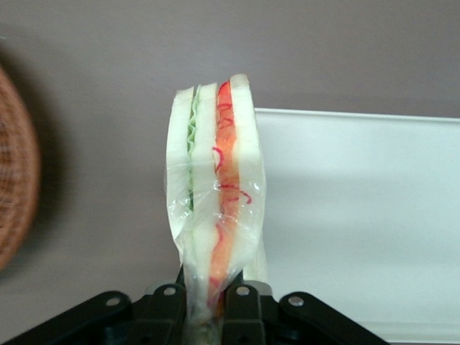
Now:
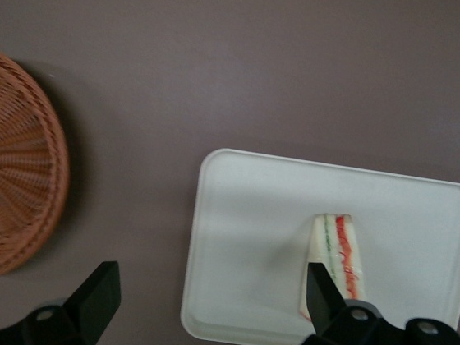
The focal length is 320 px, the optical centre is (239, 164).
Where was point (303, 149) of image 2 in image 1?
[326, 100]
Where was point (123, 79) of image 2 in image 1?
[94, 33]
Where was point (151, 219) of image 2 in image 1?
[150, 205]
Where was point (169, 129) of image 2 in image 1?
[159, 91]
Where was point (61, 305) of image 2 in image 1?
on the gripper
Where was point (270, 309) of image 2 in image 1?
hidden
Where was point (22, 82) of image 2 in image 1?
out of view
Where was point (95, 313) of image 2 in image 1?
on the gripper
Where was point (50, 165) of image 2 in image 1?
[12, 149]
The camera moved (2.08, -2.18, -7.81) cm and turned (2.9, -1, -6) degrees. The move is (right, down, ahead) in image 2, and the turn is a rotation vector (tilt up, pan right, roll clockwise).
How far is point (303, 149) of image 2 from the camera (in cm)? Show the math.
Match in image 1: (326, 100)
Lens distortion: small
With the camera's turn undone = (326, 100) rotated by (-2.9, 1, 6) degrees = (337, 126)
Disparity in x = 337 - 303 = 34 px
Pixels from centre = 337 - 239 = 98 px
Depth = (focal length * move right - pixels from centre * move ahead) / disparity = (320 * 2.08 - 98 * (-7.81)) / 34 = (665.6 - (-765.38)) / 34 = 1430.98 / 34 = 42.1 cm
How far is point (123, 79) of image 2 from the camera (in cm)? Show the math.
Match in image 1: (94, 33)
Lens distortion: small
With the camera's turn undone = (94, 33) rotated by (-2.9, 1, 6) degrees = (117, 39)
Disparity in y = 39 - 79 = -40 px
Pixels from centre = 39 - 164 = -125 px
Depth = (focal length * move down - pixels from centre * move ahead) / disparity = (320 * (-2.18) - (-125) * (-7.81)) / (-40) = (-697.6 - 976.25) / (-40) = -1673.85 / (-40) = 41.8 cm
